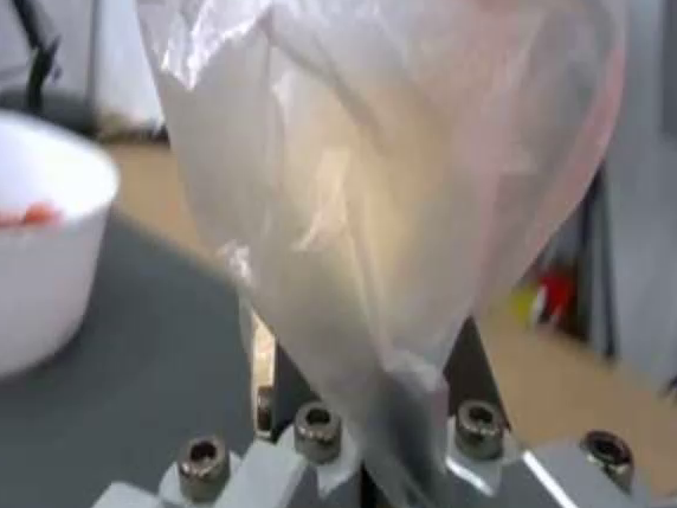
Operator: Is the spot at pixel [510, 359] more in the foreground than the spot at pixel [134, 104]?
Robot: yes
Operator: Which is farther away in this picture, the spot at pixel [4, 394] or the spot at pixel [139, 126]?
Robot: spot at pixel [139, 126]
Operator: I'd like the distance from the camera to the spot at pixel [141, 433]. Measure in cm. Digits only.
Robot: 41.2
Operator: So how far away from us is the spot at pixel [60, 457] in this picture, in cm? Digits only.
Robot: 37.2
